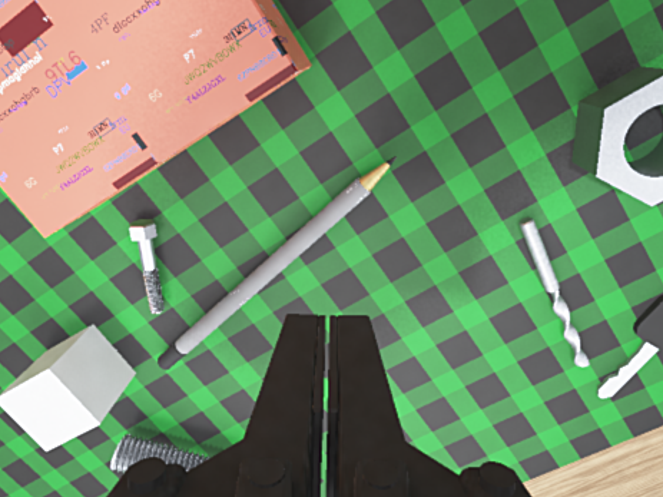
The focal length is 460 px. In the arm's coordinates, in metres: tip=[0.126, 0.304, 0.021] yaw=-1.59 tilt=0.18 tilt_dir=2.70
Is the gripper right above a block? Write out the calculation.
Block: at (68, 388)
Spot straight below the gripper: (344, 235)
Error right in the image: about -0.107 m
Error up in the image: about -0.059 m
Image right, in the arm's axes = (cos(yaw), sin(yaw)) = (cos(-1.59), sin(-1.59)) = (-0.019, -1.000)
Image up, in the arm's axes = (-sin(yaw), cos(yaw)) = (1.000, -0.019)
Move = error right * image right + error up * image up = -0.107 * (-0.019, -1.000) + (-0.059) * (1.000, -0.019) = (-0.057, 0.108) m
Target = tip + move = (0.126, 0.304) + (-0.057, 0.108) = (0.069, 0.412) m
Length of the move = sqrt((-0.057)^2 + 0.108^2) = 0.122 m
Lined up (within 0.02 m)? 0.122 >= 0.02, so no
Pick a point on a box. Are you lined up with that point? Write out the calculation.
Box: at (93, 6)
Spot straight below the gripper: (344, 235)
Error right in the image: about -0.074 m
Error up in the image: about 0.082 m
Image right, in the arm's axes = (cos(yaw), sin(yaw)) = (cos(-1.59), sin(-1.59)) = (-0.019, -1.000)
Image up, in the arm's axes = (-sin(yaw), cos(yaw)) = (1.000, -0.019)
Move = error right * image right + error up * image up = -0.074 * (-0.019, -1.000) + 0.082 * (1.000, -0.019) = (0.083, 0.072) m
Target = tip + move = (0.126, 0.304) + (0.083, 0.072) = (0.209, 0.376) m
Length of the move = sqrt(0.083^2 + 0.072^2) = 0.110 m
Lined up (within 0.02 m)? 0.110 >= 0.02, so no
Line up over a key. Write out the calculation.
Key: at (659, 334)
Spot straight below the gripper: (344, 235)
Error right in the image: about 0.131 m
Error up in the image: about -0.035 m
Image right, in the arm's axes = (cos(yaw), sin(yaw)) = (cos(-1.59), sin(-1.59)) = (-0.019, -1.000)
Image up, in the arm's axes = (-sin(yaw), cos(yaw)) = (1.000, -0.019)
Move = error right * image right + error up * image up = 0.131 * (-0.019, -1.000) + (-0.035) * (1.000, -0.019) = (-0.037, -0.130) m
Target = tip + move = (0.126, 0.304) + (-0.037, -0.130) = (0.089, 0.174) m
Length of the move = sqrt((-0.037)^2 + (-0.130)^2) = 0.135 m
Lined up already (within 0.02 m)? 0.135 >= 0.02, so no
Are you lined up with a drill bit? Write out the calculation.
Drill bit: at (552, 287)
Spot straight below the gripper: (344, 235)
Error right in the image: about 0.083 m
Error up in the image: about -0.015 m
Image right, in the arm's axes = (cos(yaw), sin(yaw)) = (cos(-1.59), sin(-1.59)) = (-0.019, -1.000)
Image up, in the arm's axes = (-sin(yaw), cos(yaw)) = (1.000, -0.019)
Move = error right * image right + error up * image up = 0.083 * (-0.019, -1.000) + (-0.015) * (1.000, -0.019) = (-0.017, -0.083) m
Target = tip + move = (0.126, 0.304) + (-0.017, -0.083) = (0.109, 0.221) m
Length of the move = sqrt((-0.017)^2 + (-0.083)^2) = 0.085 m
Lined up (within 0.02 m)? 0.085 >= 0.02, so no
